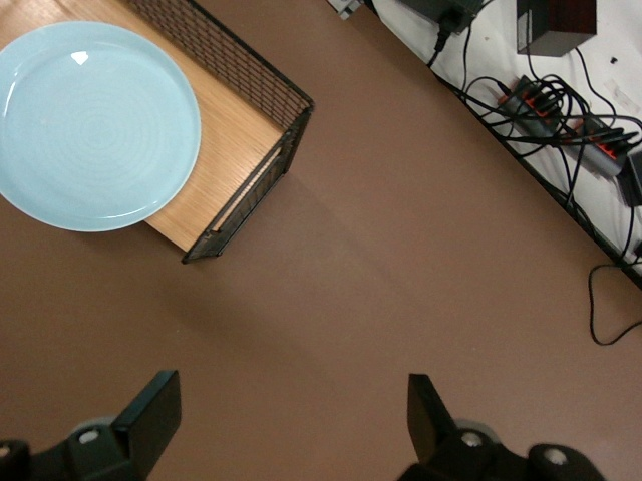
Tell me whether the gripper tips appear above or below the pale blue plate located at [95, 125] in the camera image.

below

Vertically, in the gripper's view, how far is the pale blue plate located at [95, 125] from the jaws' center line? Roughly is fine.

up 14 centimeters

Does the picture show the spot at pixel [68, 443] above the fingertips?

no

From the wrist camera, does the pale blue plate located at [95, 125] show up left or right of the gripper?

left

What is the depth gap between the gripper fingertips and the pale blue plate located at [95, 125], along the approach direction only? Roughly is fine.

21 centimeters

